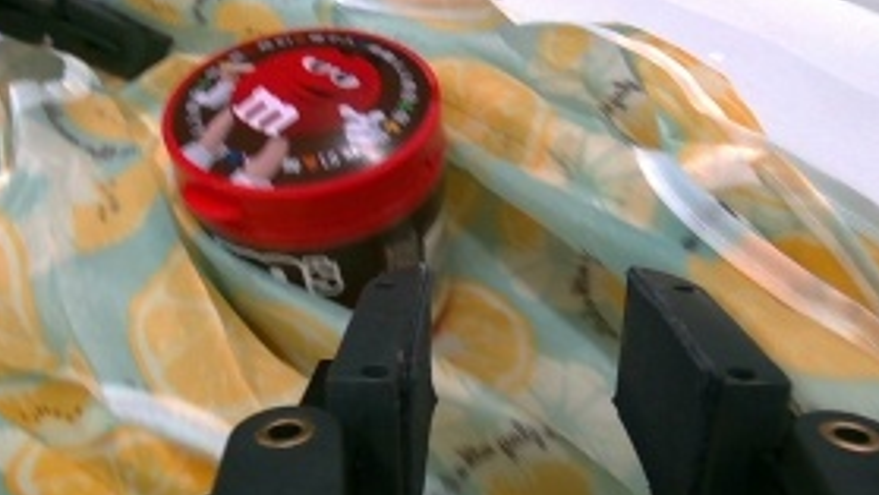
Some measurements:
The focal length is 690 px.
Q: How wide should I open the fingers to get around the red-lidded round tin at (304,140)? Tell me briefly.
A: About 5.7 centimetres.
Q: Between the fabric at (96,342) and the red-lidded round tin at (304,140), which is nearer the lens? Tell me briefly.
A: The red-lidded round tin is nearer the lens.
